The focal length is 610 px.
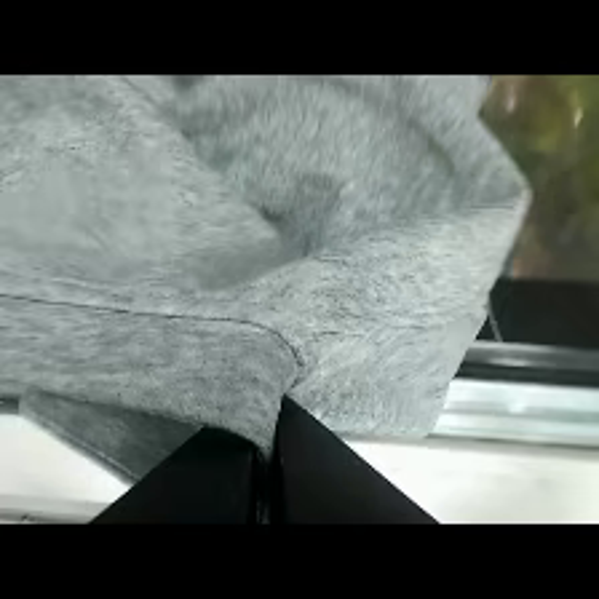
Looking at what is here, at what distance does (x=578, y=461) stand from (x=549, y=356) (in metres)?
0.074

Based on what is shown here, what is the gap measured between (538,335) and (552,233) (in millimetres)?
61

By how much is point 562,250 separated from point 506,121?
80 millimetres

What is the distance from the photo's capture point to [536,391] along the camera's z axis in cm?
38.0

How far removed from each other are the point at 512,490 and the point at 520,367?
8.5 centimetres

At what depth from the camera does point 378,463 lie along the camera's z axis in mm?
403

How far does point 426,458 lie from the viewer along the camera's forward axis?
0.399 metres

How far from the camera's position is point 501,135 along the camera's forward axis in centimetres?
33.8

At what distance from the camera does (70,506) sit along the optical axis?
431 millimetres

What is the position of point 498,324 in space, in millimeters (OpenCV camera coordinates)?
(144, -5, 369)

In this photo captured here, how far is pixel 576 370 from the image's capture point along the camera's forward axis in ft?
1.225

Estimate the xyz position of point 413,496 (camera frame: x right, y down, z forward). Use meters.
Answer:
(0.102, 0.109, 0.408)

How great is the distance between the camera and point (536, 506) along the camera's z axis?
1.320ft

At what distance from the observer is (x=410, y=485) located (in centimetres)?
40.6

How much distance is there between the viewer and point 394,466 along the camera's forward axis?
402 millimetres

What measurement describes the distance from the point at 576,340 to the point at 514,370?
0.126 ft

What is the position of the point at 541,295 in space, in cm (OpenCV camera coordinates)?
(16.6, -2.2, 36.1)

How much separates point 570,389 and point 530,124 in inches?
6.30
